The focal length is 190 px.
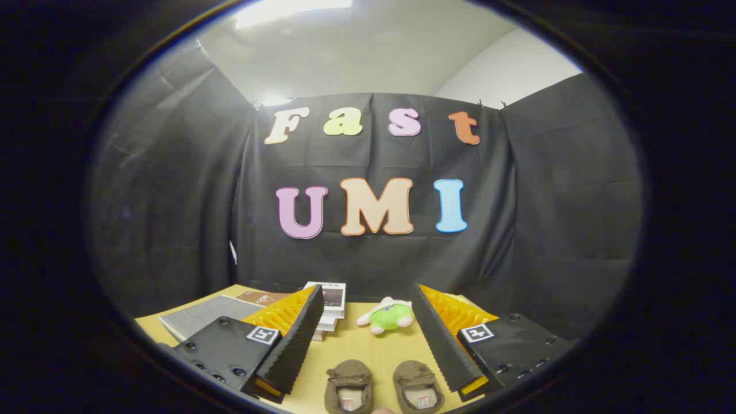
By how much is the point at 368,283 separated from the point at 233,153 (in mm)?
1252

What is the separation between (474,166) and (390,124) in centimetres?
57.8

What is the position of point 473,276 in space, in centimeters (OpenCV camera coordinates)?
(56.1, 39.6, 89.5)

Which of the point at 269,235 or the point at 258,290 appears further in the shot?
the point at 269,235

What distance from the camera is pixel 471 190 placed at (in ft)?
3.12

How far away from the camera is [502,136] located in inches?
37.19

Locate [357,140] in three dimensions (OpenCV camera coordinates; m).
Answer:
(-0.087, -0.496, 1.019)

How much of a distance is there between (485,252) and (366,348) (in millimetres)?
832

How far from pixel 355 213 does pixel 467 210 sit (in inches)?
23.85

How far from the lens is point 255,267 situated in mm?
982

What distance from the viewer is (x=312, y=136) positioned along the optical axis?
1040 millimetres

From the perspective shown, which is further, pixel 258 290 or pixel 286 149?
pixel 286 149

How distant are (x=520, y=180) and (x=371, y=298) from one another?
1184 mm

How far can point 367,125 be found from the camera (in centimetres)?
102.4

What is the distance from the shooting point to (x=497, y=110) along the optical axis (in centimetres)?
98.3

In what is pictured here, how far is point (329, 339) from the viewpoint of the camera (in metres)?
0.45

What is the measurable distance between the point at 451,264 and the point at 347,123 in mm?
1110

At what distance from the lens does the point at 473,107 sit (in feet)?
3.32

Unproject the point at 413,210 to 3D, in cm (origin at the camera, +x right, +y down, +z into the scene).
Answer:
(21.2, -2.2, 96.5)

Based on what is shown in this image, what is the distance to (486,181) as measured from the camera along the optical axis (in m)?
0.94
